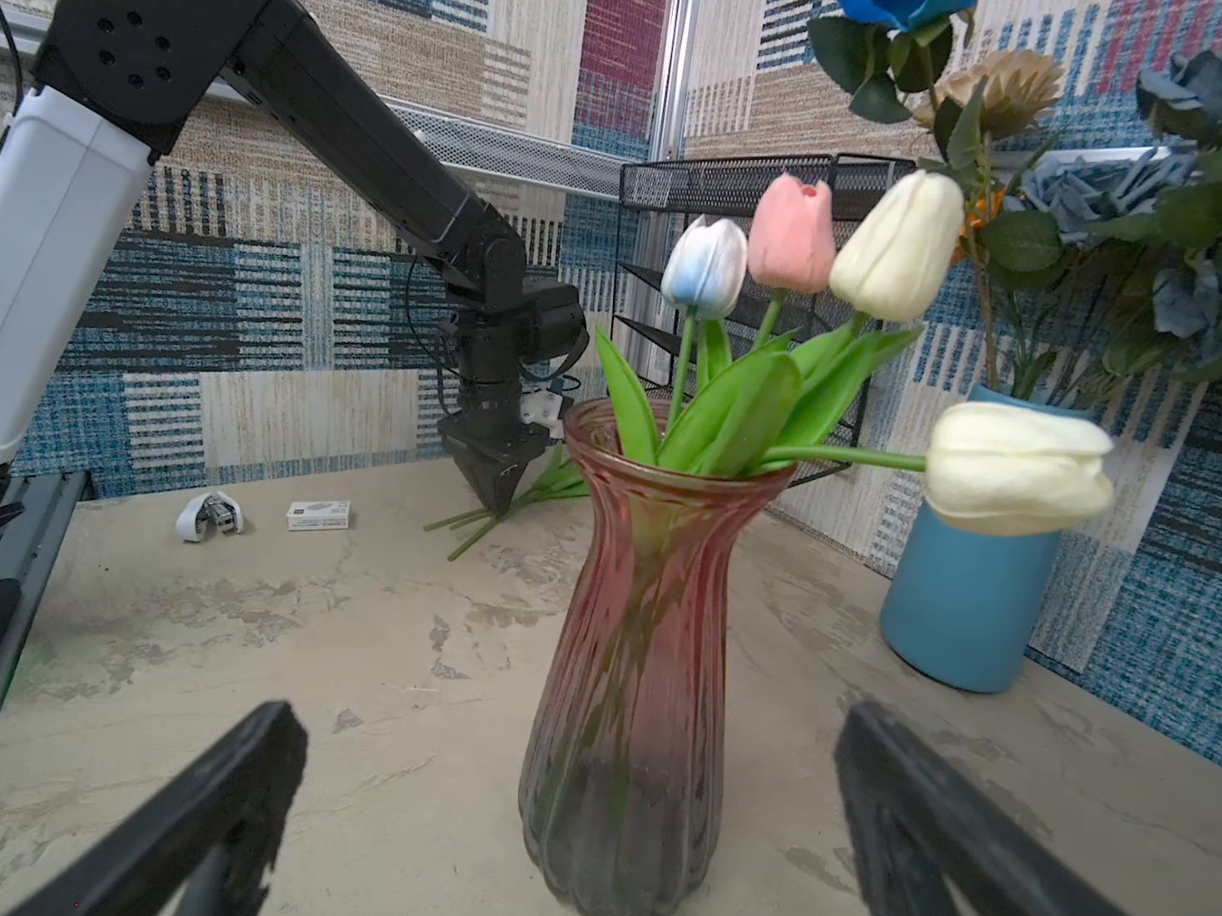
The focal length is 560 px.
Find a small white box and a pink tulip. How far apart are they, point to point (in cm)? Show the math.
Small white box: at (316, 516), depth ≈ 56.2 cm
Pink tulip: at (792, 228), depth ≈ 23.0 cm
Offset across the image ≈ 38.2 cm
Depth offset = 56.2 − 23.0 = 33.2 cm
Distance = √(offset across the image² + depth offset²) = √(38.2² + 33.2²) = 50.6 cm
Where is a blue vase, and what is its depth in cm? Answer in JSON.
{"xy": [958, 616], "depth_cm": 42.7}
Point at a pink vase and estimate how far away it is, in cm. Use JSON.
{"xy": [620, 786], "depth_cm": 24.9}
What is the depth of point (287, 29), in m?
0.32
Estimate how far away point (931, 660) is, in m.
0.44
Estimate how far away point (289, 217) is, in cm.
65.4
